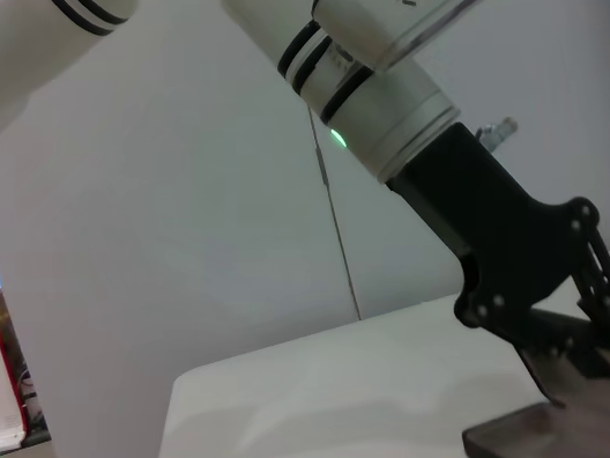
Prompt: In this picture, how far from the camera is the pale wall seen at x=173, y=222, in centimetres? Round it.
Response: Around 78 cm.

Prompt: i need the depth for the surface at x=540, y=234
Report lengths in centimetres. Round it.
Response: The depth is 39 cm.

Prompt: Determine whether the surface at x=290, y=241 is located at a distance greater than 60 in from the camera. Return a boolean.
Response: false

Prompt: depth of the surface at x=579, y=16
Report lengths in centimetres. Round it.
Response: The camera is 79 cm from the surface at x=579, y=16.

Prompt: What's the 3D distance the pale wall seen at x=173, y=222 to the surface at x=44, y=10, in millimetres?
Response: Approximately 396 mm.

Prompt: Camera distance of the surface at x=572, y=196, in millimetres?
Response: I'd estimate 833 mm.

